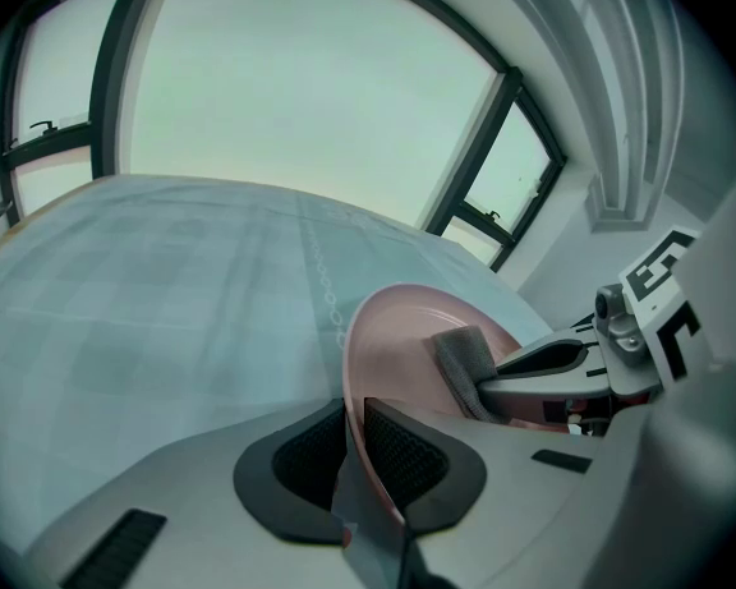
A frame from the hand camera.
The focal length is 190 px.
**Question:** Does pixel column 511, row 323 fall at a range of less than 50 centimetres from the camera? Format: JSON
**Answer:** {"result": true}

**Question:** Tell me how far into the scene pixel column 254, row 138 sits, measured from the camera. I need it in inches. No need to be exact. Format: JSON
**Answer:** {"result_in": 22}

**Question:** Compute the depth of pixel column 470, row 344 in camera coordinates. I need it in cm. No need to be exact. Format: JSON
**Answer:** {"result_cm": 15}

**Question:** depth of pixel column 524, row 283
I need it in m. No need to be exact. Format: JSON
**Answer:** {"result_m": 1.32}

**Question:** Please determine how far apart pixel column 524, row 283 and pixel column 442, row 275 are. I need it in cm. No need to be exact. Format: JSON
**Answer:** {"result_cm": 144}

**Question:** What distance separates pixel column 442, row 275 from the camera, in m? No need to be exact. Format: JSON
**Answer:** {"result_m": 0.40}

